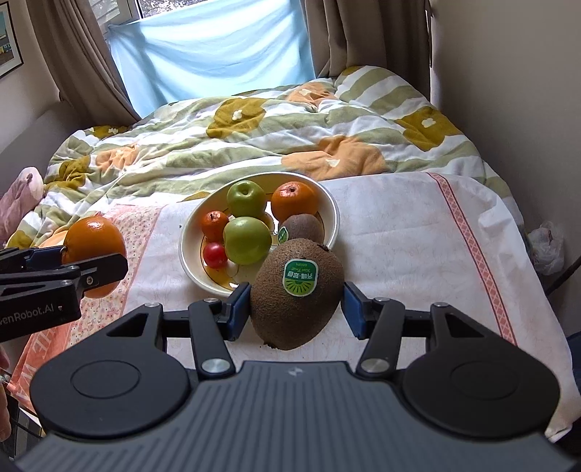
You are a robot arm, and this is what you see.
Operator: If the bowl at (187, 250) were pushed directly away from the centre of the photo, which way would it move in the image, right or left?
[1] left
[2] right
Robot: [1] left
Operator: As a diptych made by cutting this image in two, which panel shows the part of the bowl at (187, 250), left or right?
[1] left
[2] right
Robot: [1] left
